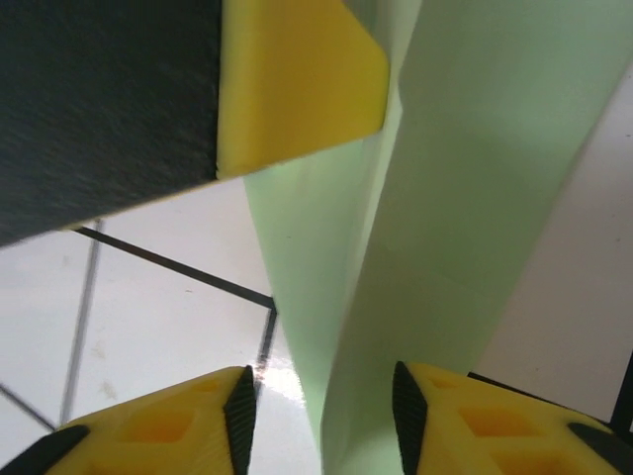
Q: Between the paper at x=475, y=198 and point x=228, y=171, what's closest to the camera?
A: Point x=228, y=171
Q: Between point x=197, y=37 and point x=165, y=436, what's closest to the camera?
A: Point x=197, y=37
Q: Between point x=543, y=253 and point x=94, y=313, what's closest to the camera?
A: Point x=543, y=253
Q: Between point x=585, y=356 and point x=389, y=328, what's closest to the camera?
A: Point x=585, y=356
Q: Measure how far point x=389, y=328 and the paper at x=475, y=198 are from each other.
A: About 0.045 m
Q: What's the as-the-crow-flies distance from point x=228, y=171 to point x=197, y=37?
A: About 0.018 m
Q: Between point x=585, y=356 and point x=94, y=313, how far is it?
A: About 0.188 m
